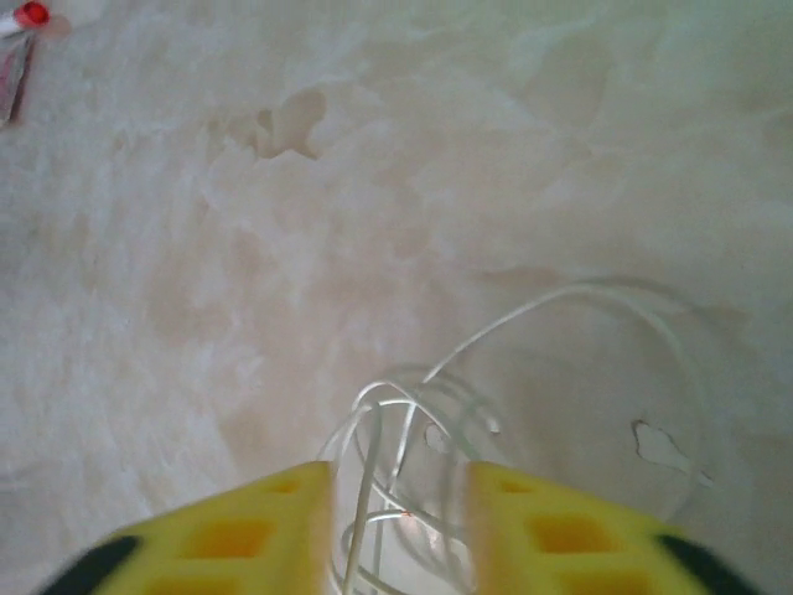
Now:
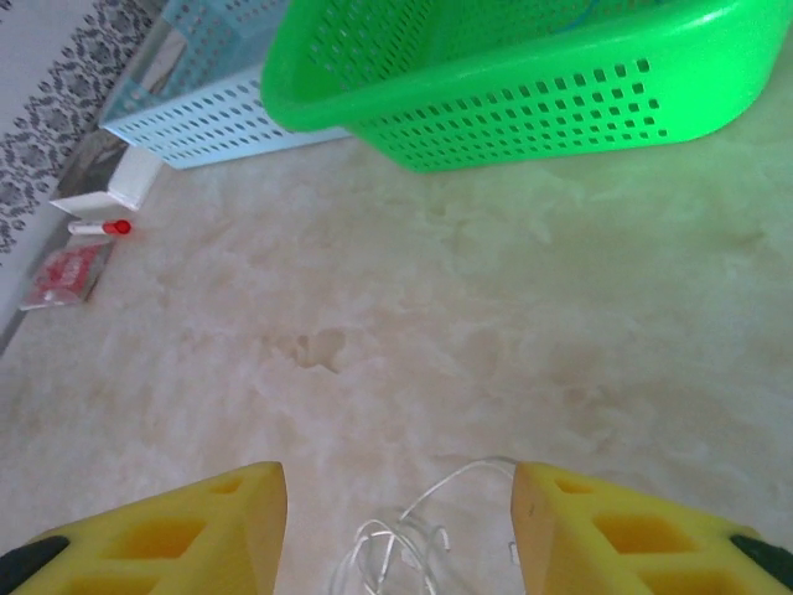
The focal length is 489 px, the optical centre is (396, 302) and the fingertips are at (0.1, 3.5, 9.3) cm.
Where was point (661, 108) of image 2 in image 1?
out of view
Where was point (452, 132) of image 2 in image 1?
out of view
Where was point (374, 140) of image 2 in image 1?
out of view
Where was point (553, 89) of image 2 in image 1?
out of view
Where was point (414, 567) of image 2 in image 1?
[446, 455]
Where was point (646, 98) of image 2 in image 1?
out of view
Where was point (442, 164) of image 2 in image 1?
out of view
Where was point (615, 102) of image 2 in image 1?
out of view
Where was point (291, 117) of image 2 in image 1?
out of view
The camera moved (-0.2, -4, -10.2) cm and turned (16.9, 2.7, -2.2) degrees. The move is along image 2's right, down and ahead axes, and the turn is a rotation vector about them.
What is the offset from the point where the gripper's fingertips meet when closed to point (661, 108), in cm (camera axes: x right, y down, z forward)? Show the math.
In image 1: out of view, so can't triangulate
Estimated depth ≈ 19.1 cm
Right of the camera ≈ 10.5 cm
Down from the camera ≈ -7.7 cm
Offset = (right, down, depth) - fingertips = (10.5, -7.7, 19.1) - (0.1, 3.5, 9.3) = (10.4, -11.2, 9.8) cm
If I closed now, would that point be between the fingertips? no
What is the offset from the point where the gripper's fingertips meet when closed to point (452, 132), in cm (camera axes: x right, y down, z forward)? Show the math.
In image 1: out of view, so can't triangulate
Estimated depth ≈ 23.5 cm
Right of the camera = (x - centre x) · depth / focal length = (452 - 396) · 23.5 / 489 = 2.7 cm
Down from the camera = (y - centre y) · depth / focal length = (132 - 302) · 23.5 / 489 = -8.2 cm
Offset = (right, down, depth) - fingertips = (2.7, -8.2, 23.5) - (0.1, 3.5, 9.3) = (2.6, -11.7, 14.2) cm
If I closed now, would that point be between the fingertips? no
